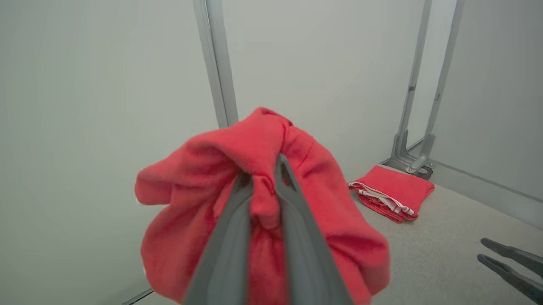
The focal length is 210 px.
Prompt: quick check: the spot at pixel x=309, y=94 or the spot at pixel x=135, y=246 closer to cam?
Response: The spot at pixel x=135, y=246 is closer.

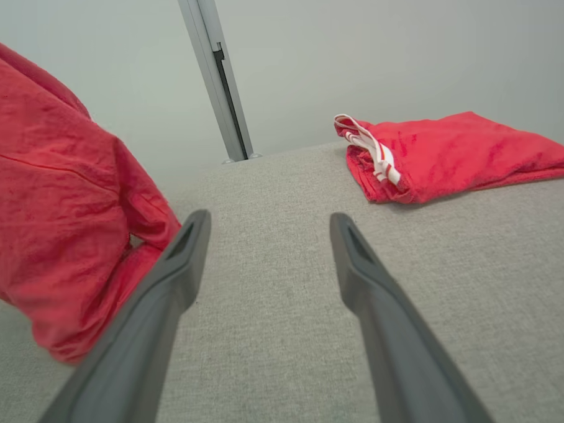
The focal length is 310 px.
Prompt: quick check: the spot at pixel x=379, y=10 or the table at pixel x=499, y=263 closer to cam?
Response: The table at pixel x=499, y=263 is closer.

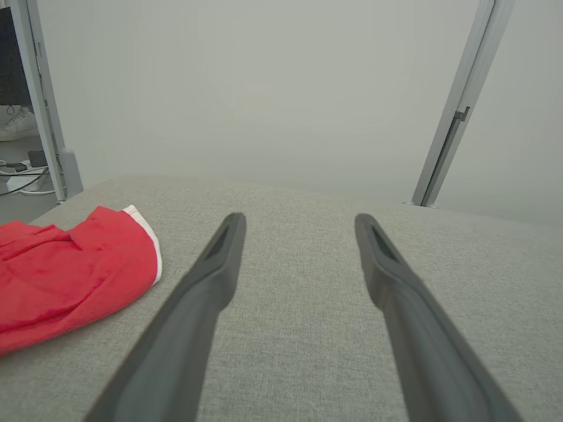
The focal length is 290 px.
Prompt: quick check: the spot at pixel x=107, y=209 or the crumpled red garment at pixel x=33, y=275 closer to cam?
Response: The crumpled red garment at pixel x=33, y=275 is closer.

